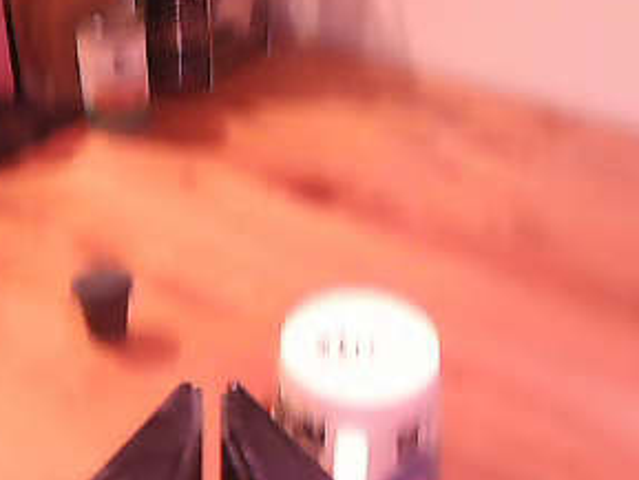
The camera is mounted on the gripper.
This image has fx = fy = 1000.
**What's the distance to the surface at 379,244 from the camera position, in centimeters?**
Estimated at 66.8 centimeters.

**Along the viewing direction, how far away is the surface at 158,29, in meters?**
Its depth is about 0.810 meters.

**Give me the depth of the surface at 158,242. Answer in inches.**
About 26.1 inches.

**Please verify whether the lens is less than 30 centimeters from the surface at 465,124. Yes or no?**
no

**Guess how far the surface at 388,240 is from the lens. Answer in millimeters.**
Maybe 670 millimeters.

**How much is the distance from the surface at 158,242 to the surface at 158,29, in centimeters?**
Approximately 22.9 centimeters.

